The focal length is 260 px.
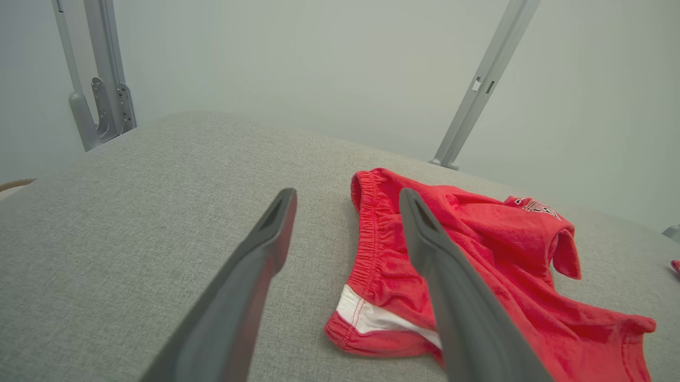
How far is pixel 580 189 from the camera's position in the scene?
2.691 ft

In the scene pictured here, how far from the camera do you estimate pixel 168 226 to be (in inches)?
8.50

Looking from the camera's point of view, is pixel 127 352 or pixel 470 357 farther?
pixel 127 352

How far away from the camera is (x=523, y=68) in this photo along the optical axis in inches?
25.58

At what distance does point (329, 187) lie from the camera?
312 millimetres

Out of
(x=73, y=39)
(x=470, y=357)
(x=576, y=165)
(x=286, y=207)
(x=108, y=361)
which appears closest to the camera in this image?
(x=470, y=357)

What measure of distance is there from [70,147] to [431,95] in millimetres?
889

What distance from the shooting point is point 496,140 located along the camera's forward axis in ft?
2.483

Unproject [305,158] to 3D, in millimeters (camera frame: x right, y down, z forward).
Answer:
(-48, -34, 356)

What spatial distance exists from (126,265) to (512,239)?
1.006 ft

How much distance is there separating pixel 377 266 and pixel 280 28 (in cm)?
63.5

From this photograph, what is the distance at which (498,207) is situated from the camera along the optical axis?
0.845ft

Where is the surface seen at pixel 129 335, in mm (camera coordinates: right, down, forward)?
(-129, 93, 151)

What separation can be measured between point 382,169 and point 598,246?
0.363 meters

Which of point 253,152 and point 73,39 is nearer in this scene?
point 253,152

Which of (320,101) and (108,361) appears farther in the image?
(320,101)

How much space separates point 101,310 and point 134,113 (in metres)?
0.797

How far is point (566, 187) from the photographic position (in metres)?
0.822

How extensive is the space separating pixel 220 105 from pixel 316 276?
0.679 metres

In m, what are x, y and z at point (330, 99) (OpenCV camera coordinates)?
(-0.030, -0.230, 0.710)

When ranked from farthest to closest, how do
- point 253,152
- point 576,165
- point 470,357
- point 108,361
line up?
point 576,165 → point 253,152 → point 108,361 → point 470,357

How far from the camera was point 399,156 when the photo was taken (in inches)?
17.65

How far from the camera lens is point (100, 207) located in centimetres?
21.6
